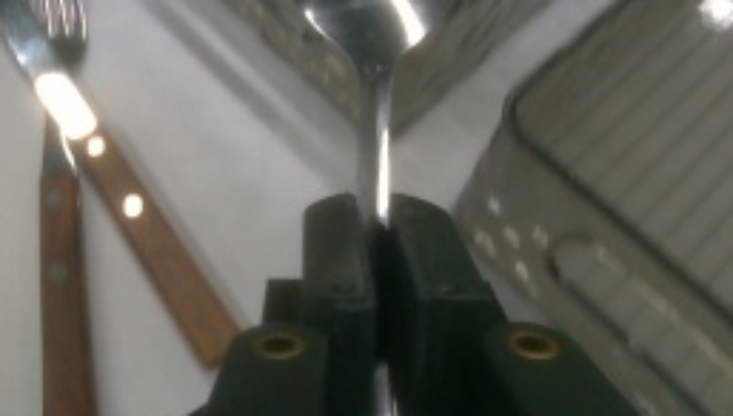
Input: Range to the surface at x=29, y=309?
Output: 202mm.
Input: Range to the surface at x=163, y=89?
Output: 235mm.
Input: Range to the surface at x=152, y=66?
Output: 239mm.
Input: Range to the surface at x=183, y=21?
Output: 247mm.
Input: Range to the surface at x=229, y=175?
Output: 226mm.
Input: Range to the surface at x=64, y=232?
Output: 202mm.
